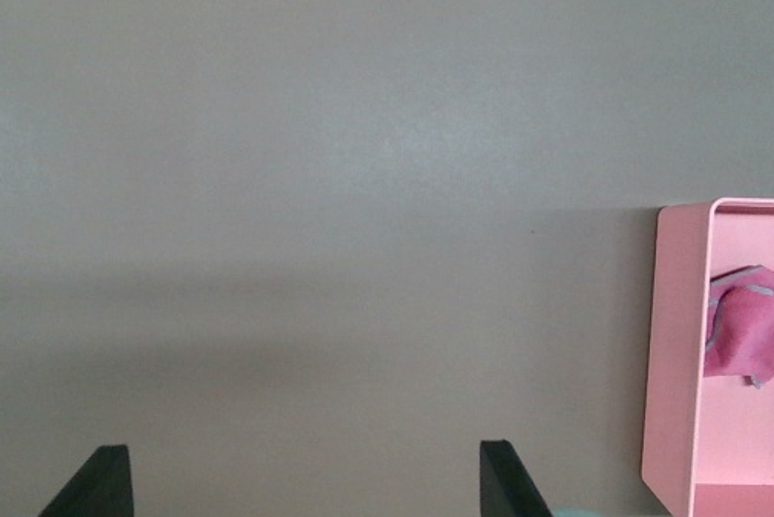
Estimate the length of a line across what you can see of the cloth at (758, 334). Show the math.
True span ~ 11.2 cm
Opposite edges: (750, 378), (772, 271)
Span in pixels = sqrt((772 - 750)**2 + (378 - 271)**2) = 109 px
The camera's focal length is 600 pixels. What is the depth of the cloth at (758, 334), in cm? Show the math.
Distance = focal length * true span / span in pixels = 600 * 11.2 / 109 = 61.7 cm
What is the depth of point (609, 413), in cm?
63.4
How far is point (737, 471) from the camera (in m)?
0.636
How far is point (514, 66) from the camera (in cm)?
60.8
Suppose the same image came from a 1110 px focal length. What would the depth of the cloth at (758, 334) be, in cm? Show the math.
Distance = focal length * true span / span in pixels = 1110 * 11.2 / 109 = 114.1 cm
